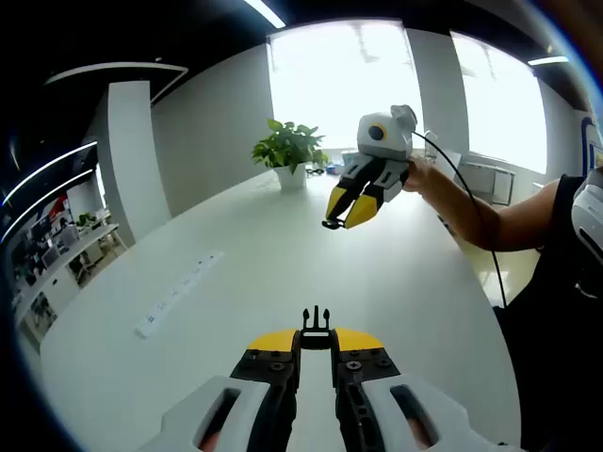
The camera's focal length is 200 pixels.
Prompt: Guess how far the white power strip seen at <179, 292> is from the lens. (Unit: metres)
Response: 0.347m

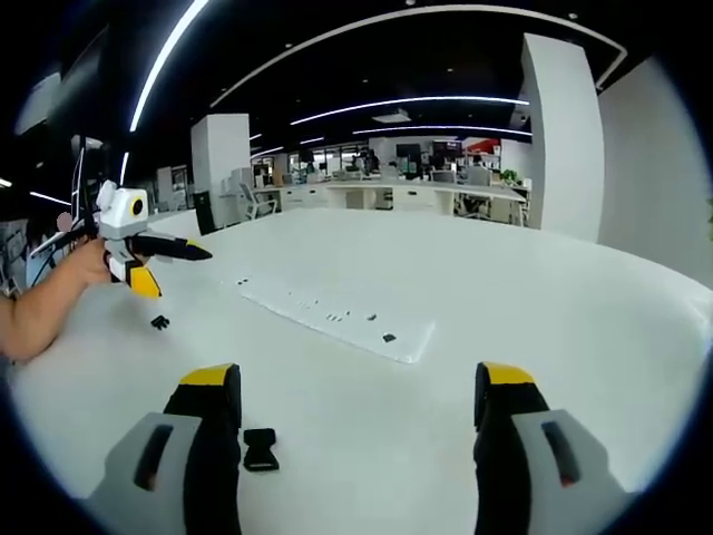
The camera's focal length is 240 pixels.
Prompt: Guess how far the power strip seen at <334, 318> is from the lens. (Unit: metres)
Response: 0.229m

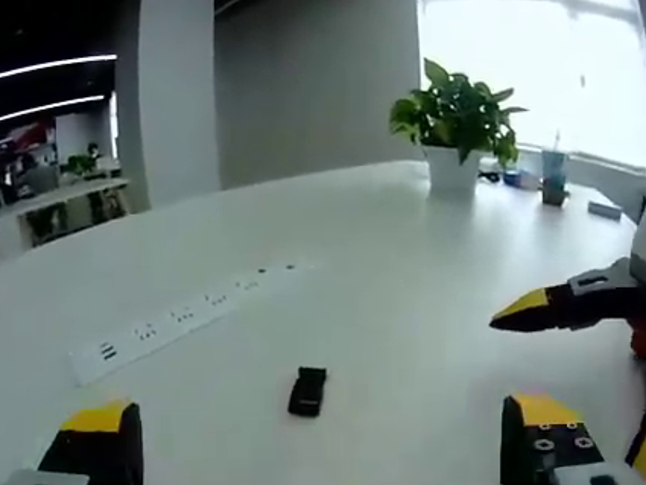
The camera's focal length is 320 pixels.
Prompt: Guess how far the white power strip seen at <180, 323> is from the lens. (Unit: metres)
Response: 0.276m

